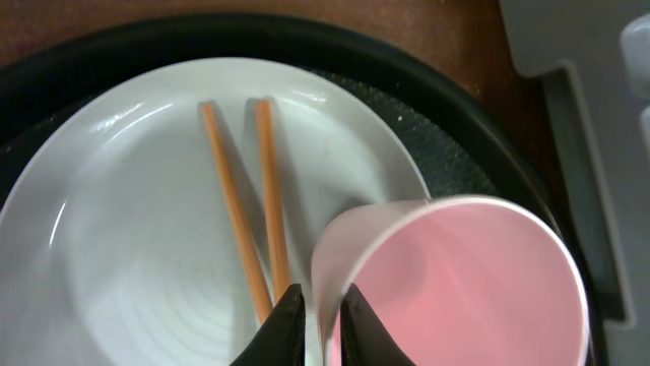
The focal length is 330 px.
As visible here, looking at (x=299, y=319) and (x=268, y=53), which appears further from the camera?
(x=268, y=53)

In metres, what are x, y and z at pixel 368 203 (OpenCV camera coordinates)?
(0.023, 0.011, 0.176)

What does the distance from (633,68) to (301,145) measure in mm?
168

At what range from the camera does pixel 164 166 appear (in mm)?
157

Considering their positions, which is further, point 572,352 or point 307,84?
point 307,84

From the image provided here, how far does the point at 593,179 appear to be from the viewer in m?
0.184

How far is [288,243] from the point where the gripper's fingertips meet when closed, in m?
0.074

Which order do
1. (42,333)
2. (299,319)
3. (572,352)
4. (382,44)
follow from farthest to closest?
(382,44), (42,333), (572,352), (299,319)

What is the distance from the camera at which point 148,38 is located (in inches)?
5.74

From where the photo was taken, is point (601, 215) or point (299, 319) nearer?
point (299, 319)

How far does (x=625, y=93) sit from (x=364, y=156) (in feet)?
0.438

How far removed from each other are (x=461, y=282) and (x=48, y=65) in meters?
0.192

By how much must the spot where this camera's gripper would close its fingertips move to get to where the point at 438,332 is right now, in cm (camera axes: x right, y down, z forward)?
(4.7, 2.8, 4.0)

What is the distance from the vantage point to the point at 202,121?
162mm

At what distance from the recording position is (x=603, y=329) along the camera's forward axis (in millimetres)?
188

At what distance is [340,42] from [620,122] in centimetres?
14.8

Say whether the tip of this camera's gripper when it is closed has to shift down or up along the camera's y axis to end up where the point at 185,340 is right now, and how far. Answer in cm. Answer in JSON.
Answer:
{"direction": "down", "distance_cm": 3.9}

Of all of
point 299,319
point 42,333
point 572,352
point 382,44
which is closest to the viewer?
point 299,319

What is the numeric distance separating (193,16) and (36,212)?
106mm

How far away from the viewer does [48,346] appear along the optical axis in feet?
0.427

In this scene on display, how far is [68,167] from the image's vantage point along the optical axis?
13.9cm

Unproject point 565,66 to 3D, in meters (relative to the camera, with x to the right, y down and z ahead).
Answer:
(0.138, -0.067, 0.188)

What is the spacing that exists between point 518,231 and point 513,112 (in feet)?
0.445

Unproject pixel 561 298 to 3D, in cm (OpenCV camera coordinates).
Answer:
(7.7, 3.7, 10.7)

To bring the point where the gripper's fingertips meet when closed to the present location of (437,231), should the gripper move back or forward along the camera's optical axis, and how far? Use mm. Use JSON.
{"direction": "forward", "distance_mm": 46}

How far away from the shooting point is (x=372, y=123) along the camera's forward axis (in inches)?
6.49

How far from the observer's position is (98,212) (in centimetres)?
14.7
